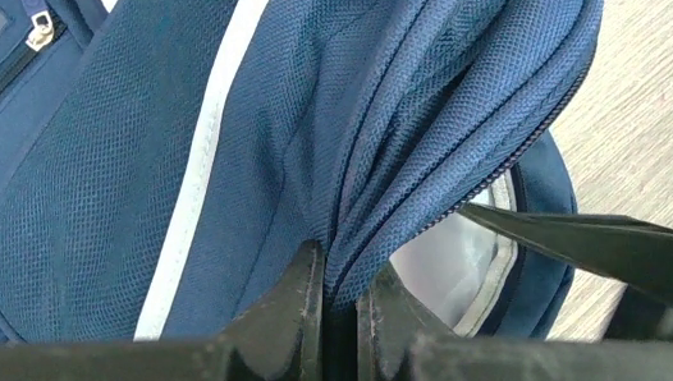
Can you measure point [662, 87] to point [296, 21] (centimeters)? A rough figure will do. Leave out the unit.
38

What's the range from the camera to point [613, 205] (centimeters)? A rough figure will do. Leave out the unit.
41

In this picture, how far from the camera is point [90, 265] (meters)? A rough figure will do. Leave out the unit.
0.16

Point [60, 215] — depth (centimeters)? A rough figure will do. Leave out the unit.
16

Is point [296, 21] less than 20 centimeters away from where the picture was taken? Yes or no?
Yes.

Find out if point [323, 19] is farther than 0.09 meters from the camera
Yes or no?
Yes.

